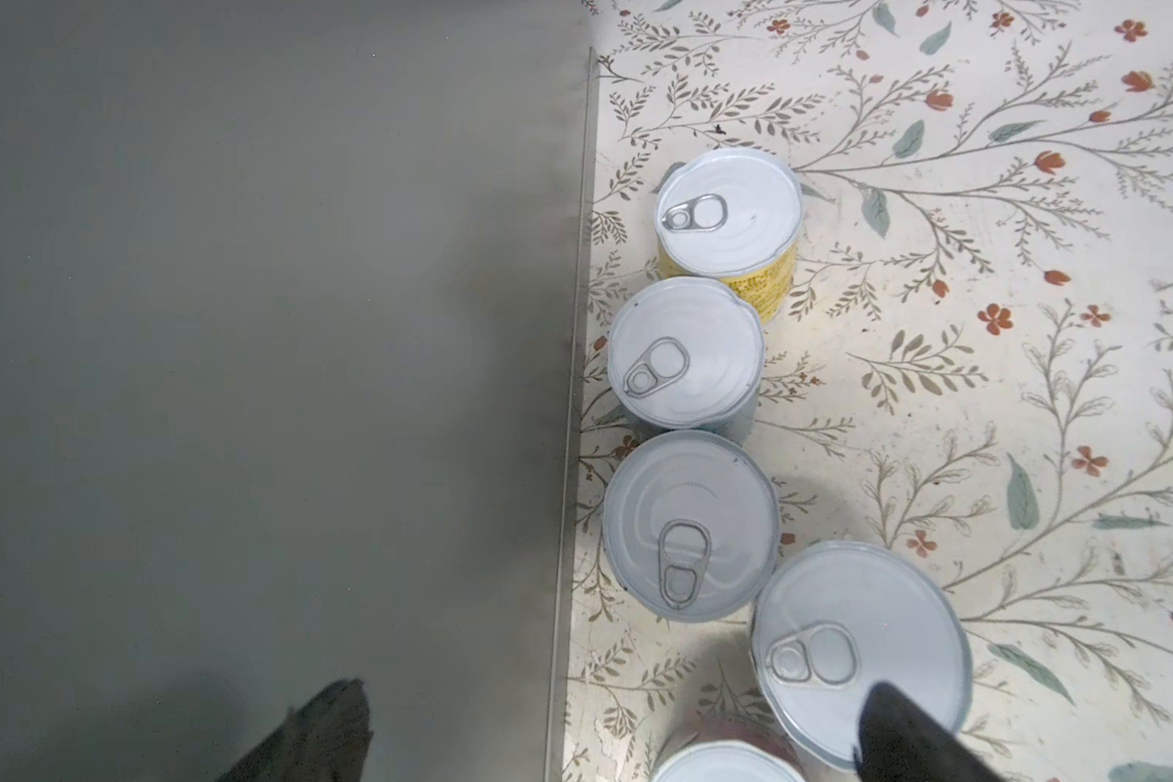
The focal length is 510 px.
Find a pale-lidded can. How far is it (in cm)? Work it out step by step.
Position in the image: (727, 210)
Opposite edges: (655, 218), (798, 242)
Apparent size = sqrt((798 - 655)**2 + (242 - 218)**2) = 145 px
Actual size ~ 7.3 cm
Distance from the camera = focal length * actual size / apparent size = 510 * 7.3 / 145 = 25.7 cm
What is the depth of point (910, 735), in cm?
7.9
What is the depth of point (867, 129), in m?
0.334
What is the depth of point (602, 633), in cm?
26.6
